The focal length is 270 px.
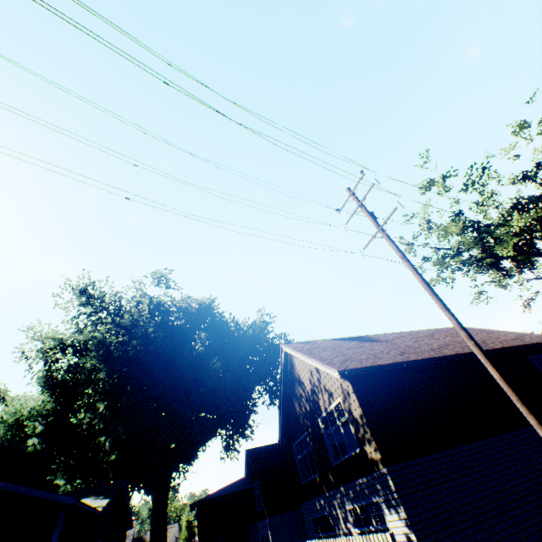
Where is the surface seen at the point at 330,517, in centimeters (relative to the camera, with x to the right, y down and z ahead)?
(285, 1177, 1292)

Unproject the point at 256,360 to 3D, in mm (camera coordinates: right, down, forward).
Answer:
(-1972, 11889, 36062)

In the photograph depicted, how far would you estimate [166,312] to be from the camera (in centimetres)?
3191

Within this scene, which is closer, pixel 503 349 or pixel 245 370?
pixel 503 349

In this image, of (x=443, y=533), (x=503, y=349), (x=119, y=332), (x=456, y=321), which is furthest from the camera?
(x=119, y=332)

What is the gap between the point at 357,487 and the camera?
10.9 meters

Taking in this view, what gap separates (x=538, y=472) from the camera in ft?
34.0

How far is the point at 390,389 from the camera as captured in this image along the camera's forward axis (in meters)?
11.5

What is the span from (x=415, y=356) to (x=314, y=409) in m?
5.83

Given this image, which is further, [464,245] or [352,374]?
[464,245]

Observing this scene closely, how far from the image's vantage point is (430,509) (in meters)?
8.77

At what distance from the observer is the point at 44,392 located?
2548 centimetres

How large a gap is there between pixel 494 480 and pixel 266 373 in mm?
26945

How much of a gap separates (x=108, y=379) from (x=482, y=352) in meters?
35.1

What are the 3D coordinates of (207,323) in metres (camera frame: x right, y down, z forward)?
(-8.21, 6.88, 35.25)

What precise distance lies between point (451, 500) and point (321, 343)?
9377 millimetres

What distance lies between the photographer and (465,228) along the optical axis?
24281 millimetres

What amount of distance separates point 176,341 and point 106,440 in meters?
10.2

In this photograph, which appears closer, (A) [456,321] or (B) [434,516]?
(A) [456,321]

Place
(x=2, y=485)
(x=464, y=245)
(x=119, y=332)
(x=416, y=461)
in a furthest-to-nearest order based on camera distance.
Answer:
1. (x=119, y=332)
2. (x=464, y=245)
3. (x=2, y=485)
4. (x=416, y=461)

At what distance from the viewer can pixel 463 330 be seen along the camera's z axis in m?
7.21

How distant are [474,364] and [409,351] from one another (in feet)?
9.87

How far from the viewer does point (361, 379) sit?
11547mm
